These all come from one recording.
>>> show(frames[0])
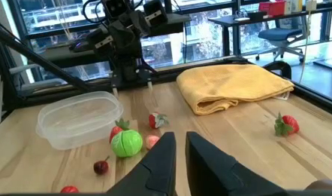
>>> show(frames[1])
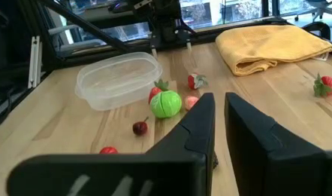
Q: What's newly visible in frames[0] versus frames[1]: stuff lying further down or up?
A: Up.
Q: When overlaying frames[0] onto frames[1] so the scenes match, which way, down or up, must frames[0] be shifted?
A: Up.
